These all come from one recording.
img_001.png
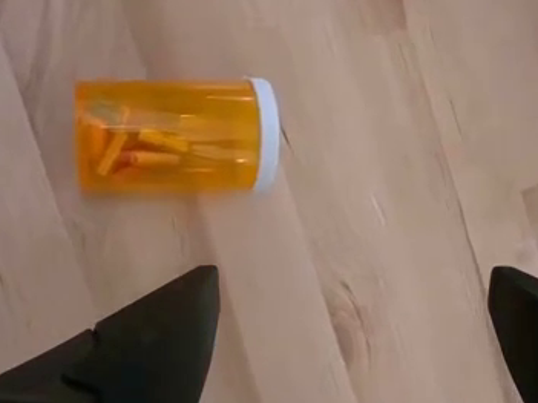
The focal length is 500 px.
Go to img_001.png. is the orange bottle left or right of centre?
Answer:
left
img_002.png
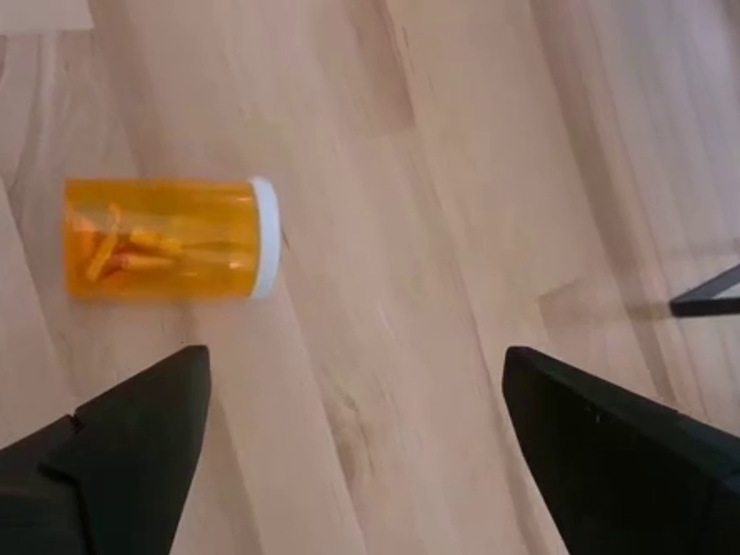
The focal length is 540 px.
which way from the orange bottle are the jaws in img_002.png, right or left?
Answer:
right
